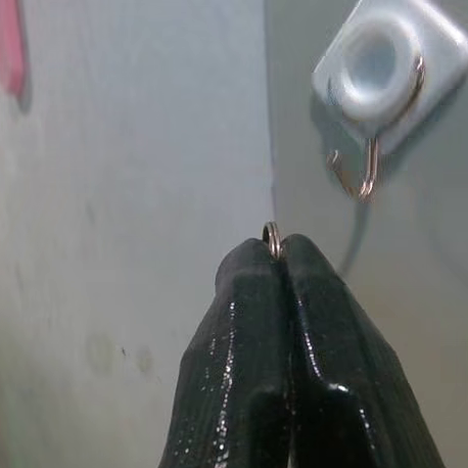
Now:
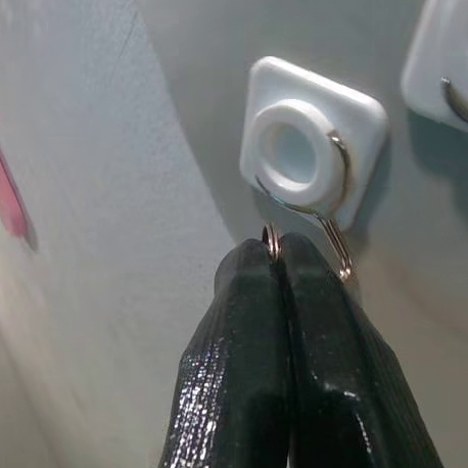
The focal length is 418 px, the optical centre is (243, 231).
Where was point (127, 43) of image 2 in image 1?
out of view
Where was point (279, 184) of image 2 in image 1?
[346, 90]
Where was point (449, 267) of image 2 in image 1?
[467, 203]
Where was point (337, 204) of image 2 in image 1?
[392, 126]
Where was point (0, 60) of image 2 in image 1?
out of view
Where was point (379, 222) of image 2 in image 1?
[420, 153]
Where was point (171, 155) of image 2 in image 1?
[228, 49]
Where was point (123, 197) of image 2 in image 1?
[155, 80]
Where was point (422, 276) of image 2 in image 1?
[440, 207]
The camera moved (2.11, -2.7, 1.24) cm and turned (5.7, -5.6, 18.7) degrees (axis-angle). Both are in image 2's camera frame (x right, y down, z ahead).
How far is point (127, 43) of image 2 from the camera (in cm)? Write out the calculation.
Same point in image 1: out of view, so can't triangulate
Depth by eye ≈ 18.0 cm
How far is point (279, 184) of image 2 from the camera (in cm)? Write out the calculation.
Same point in image 1: (346, 90)
Lens distortion: small
With the camera's turn undone = (346, 90) rotated by (-5.7, 5.6, -18.7) degrees = (342, 100)
Parallax in y = 100 - 184 = -84 px
Pixels from centre = 100 - 231 = -131 px
Depth = (focal length * move down - pixels from centre * move ahead) / parallax = (418 * (-2.7) - (-131) * 1.24) / (-84) = (-1128.6 - (-162.44)) / (-84) = -966.16 / (-84) = 11.5 cm
